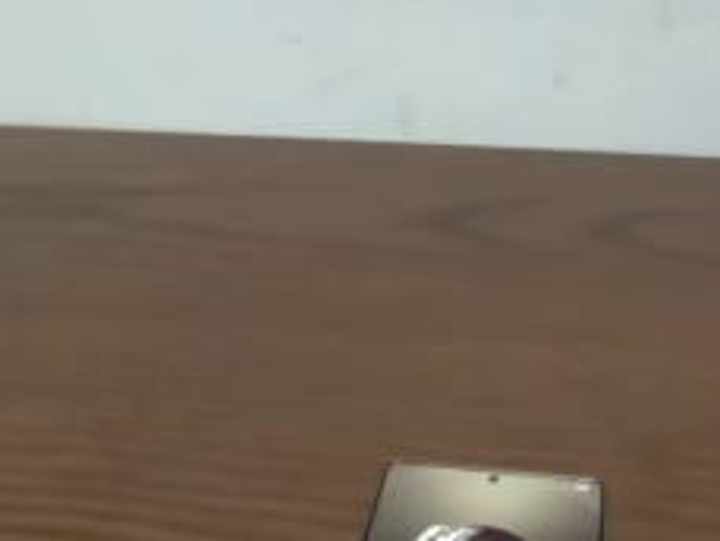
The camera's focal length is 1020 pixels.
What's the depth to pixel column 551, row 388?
40.6 centimeters.
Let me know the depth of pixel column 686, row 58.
57.5 centimeters.
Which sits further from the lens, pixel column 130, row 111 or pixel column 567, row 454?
Pixel column 130, row 111.
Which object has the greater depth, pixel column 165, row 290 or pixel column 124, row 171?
Pixel column 124, row 171.
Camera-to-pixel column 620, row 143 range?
60.5 centimeters.
